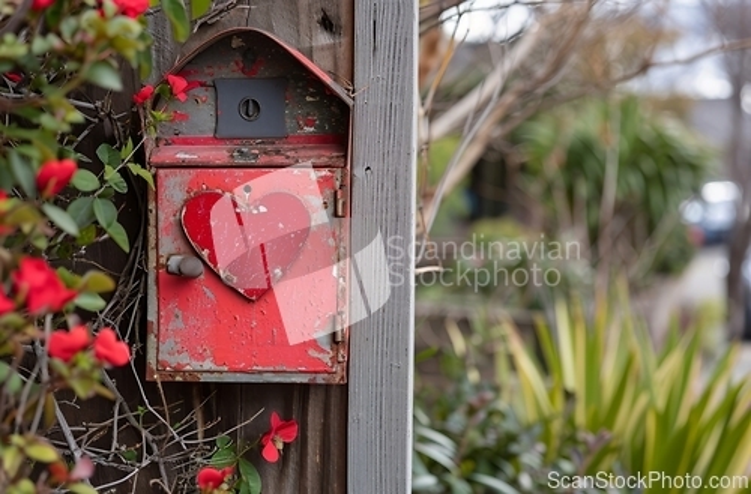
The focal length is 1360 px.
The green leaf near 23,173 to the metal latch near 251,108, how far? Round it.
about 0.3 m

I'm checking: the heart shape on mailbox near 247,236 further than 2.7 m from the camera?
no

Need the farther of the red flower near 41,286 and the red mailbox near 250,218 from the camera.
the red mailbox

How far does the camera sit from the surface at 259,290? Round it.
about 1.4 m

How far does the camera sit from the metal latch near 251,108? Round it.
about 1.4 m

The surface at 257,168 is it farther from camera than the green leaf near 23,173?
yes

